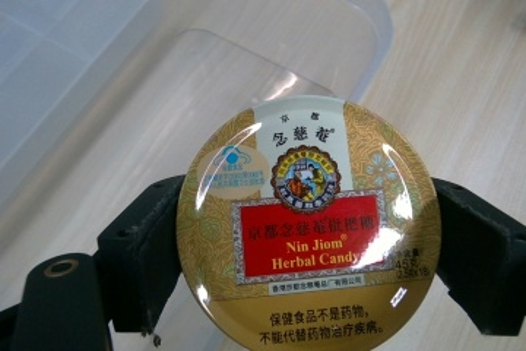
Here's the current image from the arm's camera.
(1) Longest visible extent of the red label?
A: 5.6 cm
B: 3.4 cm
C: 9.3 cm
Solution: B
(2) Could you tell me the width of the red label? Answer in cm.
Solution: 1.4 cm.
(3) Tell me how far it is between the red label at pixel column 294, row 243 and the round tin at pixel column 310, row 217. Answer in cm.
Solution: 0.8 cm.
